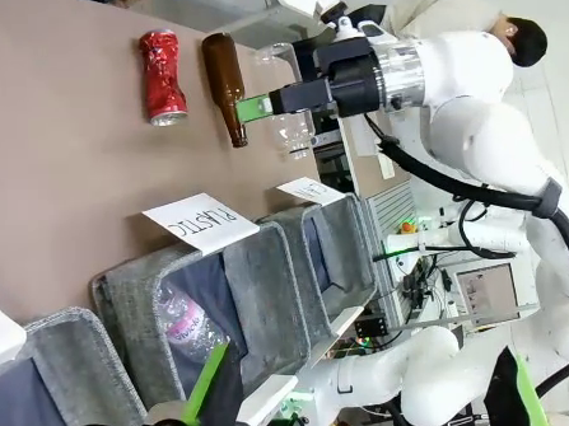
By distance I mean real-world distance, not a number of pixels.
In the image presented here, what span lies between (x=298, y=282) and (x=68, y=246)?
0.362 metres

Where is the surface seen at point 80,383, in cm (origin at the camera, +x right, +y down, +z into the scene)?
(-19.3, 15.4, 38.2)

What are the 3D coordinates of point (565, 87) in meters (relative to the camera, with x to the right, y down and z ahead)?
(1.706, -0.814, 2.409)

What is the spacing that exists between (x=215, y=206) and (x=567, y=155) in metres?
2.612

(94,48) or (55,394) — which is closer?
(55,394)

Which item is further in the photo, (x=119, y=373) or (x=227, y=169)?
(x=227, y=169)

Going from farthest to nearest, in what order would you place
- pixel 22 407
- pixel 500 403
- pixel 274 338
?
1. pixel 274 338
2. pixel 22 407
3. pixel 500 403

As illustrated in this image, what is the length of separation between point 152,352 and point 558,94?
9.305 ft

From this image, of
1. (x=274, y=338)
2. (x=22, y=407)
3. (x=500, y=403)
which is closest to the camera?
(x=500, y=403)

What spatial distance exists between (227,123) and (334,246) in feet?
1.079

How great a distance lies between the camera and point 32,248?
435 mm

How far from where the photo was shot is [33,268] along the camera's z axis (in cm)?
43.5

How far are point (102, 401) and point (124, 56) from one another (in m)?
0.432

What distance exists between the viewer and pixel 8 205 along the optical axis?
41.3cm

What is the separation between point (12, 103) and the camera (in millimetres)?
424

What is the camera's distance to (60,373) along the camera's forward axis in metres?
0.377

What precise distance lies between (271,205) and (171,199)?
263 mm

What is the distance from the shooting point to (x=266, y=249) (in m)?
0.694

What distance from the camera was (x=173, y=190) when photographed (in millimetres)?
634

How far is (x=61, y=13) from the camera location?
48.3 cm

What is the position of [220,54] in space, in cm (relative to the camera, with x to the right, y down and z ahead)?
(-10.4, -25.5, 71.0)

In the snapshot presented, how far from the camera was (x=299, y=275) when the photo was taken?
715 mm
